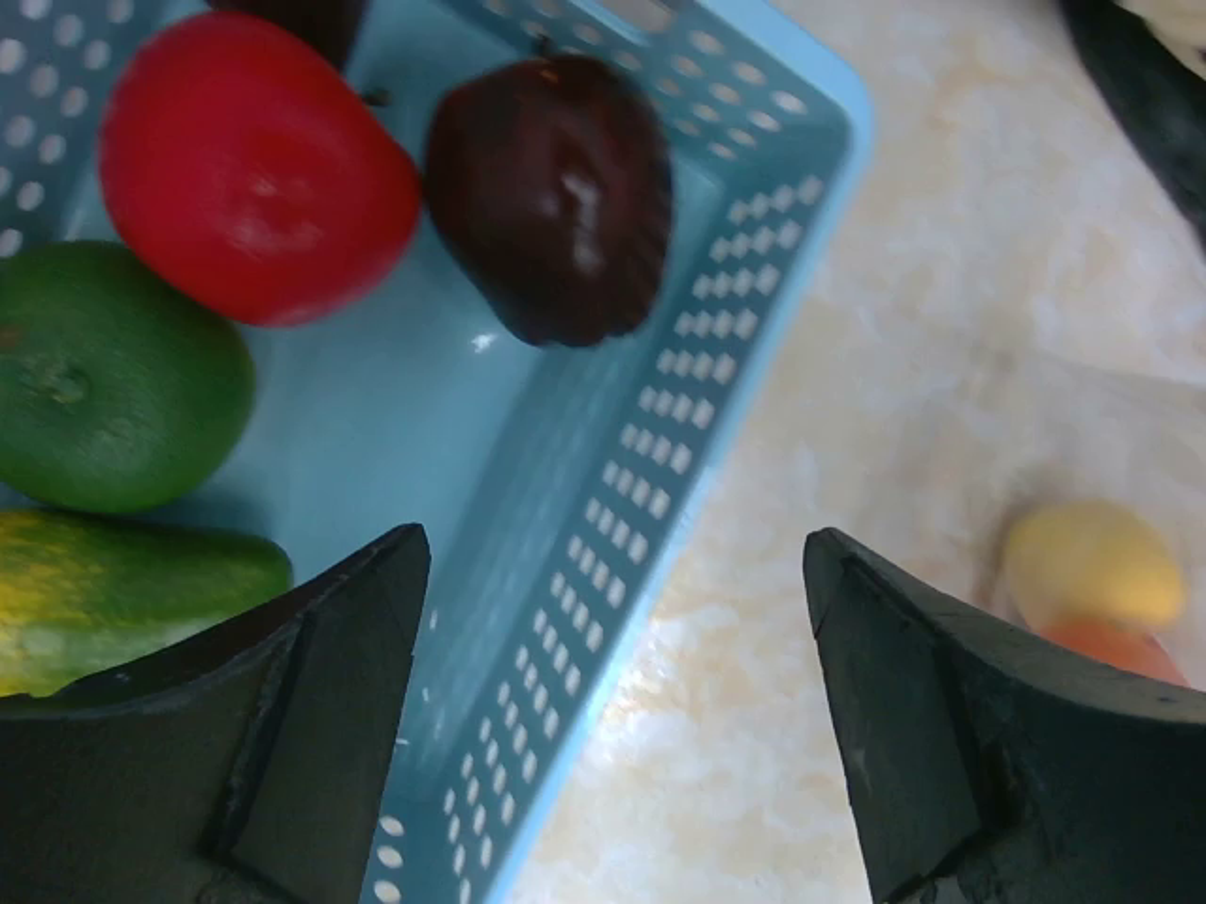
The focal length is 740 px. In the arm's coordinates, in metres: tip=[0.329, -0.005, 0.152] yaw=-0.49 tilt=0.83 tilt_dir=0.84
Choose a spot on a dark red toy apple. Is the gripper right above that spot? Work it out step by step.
Dark red toy apple: pixel (551, 193)
Where the gripper would land: (531, 479)
Error right in the picture ~ -0.004 m
Error up in the picture ~ 0.085 m
Picture right, in the arm's axes = (cos(yaw), sin(yaw)) = (cos(-0.49), sin(-0.49)) = (0.882, -0.471)
Picture up, in the arm's axes = (-sin(yaw), cos(yaw)) = (0.471, 0.882)
Move = error right * picture right + error up * picture up = -0.004 * (0.882, -0.471) + 0.085 * (0.471, 0.882) = (0.037, 0.077) m
Goal = tip + move = (0.329, -0.005) + (0.037, 0.077) = (0.366, 0.072) m
Distance to move = sqrt(0.037**2 + 0.077**2) = 0.085 m
Lined up (within 0.02 m)? 0.085 >= 0.02, so no
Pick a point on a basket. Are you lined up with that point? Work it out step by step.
Basket: pixel (551, 469)
Where the gripper would land: (531, 479)
Error right in the picture ~ 0.007 m
Error up in the picture ~ 0.004 m
Picture right, in the arm's axes = (cos(yaw), sin(yaw)) = (cos(-0.49), sin(-0.49)) = (0.882, -0.471)
Picture up, in the arm's axes = (-sin(yaw), cos(yaw)) = (0.471, 0.882)
Move = error right * picture right + error up * picture up = 0.007 * (0.882, -0.471) + 0.004 * (0.471, 0.882) = (0.008, 0.000) m
Goal = tip + move = (0.329, -0.005) + (0.008, 0.000) = (0.337, -0.005) m
Distance to move = sqrt(0.008**2 + 0.000**2) = 0.008 m
Lined up (within 0.02 m)? 0.008 < 0.02, so yes
